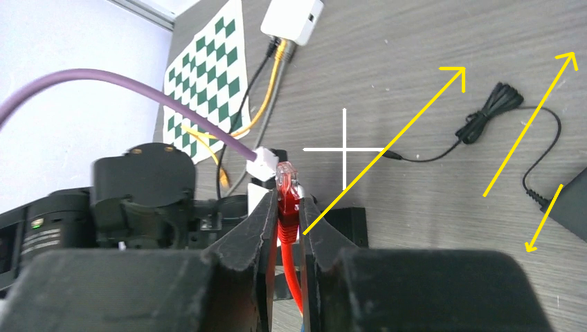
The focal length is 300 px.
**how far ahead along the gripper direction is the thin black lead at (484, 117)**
5.1 inches.

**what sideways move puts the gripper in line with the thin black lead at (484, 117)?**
Right: 7.0 inches.

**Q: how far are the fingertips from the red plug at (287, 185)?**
0.6 inches.

